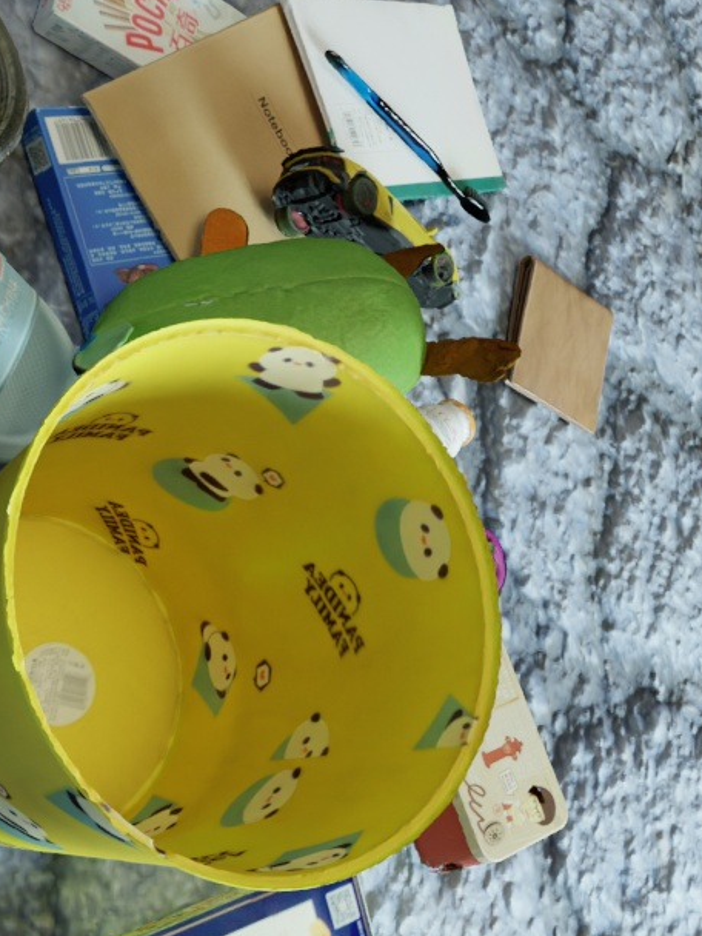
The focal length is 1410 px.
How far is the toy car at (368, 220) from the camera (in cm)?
91.8
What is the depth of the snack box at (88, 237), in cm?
85.4
